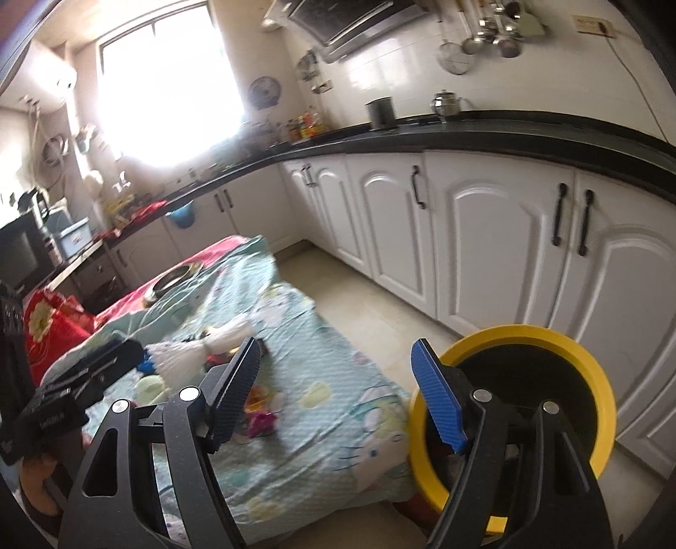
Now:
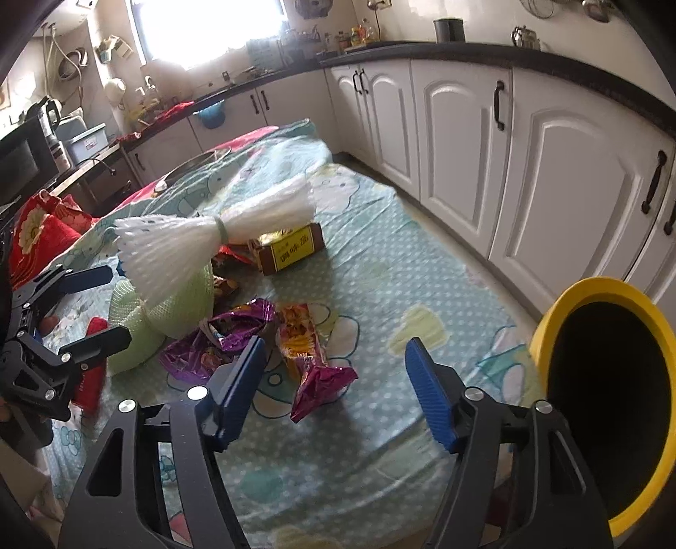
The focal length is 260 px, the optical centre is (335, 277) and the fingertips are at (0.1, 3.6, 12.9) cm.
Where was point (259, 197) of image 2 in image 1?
[225, 327]
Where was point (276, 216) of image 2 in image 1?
[236, 339]
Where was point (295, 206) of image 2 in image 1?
[246, 332]
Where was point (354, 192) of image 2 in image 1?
[287, 310]
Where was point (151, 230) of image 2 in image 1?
[169, 351]
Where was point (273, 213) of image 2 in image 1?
[235, 337]
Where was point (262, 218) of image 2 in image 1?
[229, 341]
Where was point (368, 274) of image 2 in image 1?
[292, 366]
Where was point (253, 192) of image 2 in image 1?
[223, 311]
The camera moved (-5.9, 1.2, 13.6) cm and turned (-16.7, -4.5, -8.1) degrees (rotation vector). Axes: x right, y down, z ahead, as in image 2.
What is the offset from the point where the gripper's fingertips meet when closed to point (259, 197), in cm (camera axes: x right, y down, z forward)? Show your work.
In image 1: (225, 327)
Lens distortion: too large to triangulate
Depth by eye ~ 16.8 cm
Right of the camera ~ -5.3 cm
Down from the camera ~ -5.5 cm
From the fingertips = (right, down, depth) - fingertips = (-5.3, -5.5, 16.8) - (0.1, 3.6, 12.9) = (-5.4, -9.1, 3.9) cm
Is that point where the fingertips would close? no
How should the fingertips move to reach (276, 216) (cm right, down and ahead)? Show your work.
In image 1: (236, 339)
Lens distortion: too large to triangulate
Depth by eye ~ 16.2 cm
Right of the camera ~ -3.9 cm
Down from the camera ~ -4.0 cm
From the fingertips = (right, down, depth) - fingertips = (-3.9, -4.0, 16.2) - (0.1, 3.6, 12.9) = (-4.0, -7.6, 3.3) cm
Is that point where the fingertips would close? no
